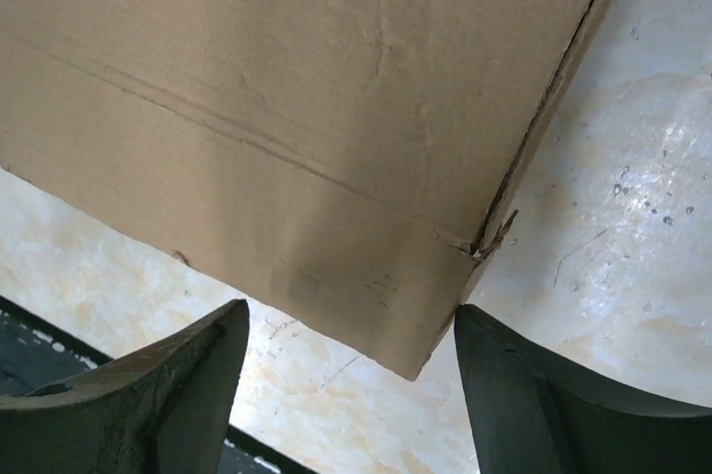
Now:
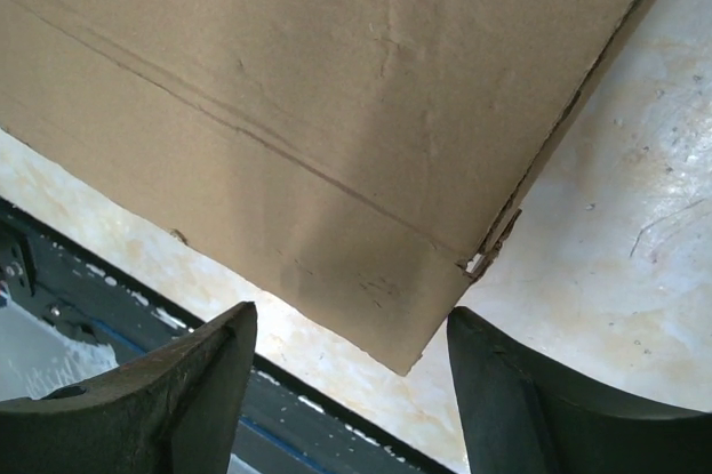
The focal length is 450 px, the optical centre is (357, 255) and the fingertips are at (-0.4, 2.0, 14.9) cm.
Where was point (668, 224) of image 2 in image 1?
[581, 254]
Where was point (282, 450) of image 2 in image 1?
out of view
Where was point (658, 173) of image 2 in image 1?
[566, 207]
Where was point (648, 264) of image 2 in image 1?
[570, 292]
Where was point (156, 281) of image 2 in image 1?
[106, 343]
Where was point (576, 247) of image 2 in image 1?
[506, 281]
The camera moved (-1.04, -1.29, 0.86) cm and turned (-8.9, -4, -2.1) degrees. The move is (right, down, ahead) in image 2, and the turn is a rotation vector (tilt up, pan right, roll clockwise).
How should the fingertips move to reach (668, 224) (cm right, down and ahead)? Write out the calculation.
In image 1: (581, 254)
Lens distortion: small
Corrected for the turn = (581, 254) rotated by (8.9, 4, 2.1) degrees = (626, 191)
Disparity in x = 626 − 668 = -42 px
Pixels from centre = 626 − 357 = 269 px
Depth = (focal length × move right − pixels from centre × move ahead) / disparity = (450 × (-1.04) − 269 × 0.86) / (-42) = (-468 − 231.34) / (-42) = -699.34 / (-42) = 16.7 cm
Right of the camera = (x − centre x) × depth / focal length = (668 − 357) × 16.7 / 450 = 11.5 cm
Down from the camera = (y − centre y) × depth / focal length = (224 − 255) × 16.7 / 450 = -1.2 cm
Offset = (right, down, depth) − fingertips = (11.5, -1.2, 16.7) − (-0.4, 2.0, 14.9) = (11.9, -3.2, 1.8) cm
If I closed now, would that point be between the fingertips? no
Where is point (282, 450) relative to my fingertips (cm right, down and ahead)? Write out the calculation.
In image 1: out of view, so can't triangulate
Depth by eye ≈ 34.1 cm
Right of the camera ≈ -5.7 cm
Down from the camera ≈ 15.0 cm
Offset = (right, down, depth) − fingertips = (-5.7, 15.0, 34.1) − (-0.4, 2.0, 14.9) = (-5.3, 13.0, 19.2) cm
If I closed now, would that point be between the fingertips? no
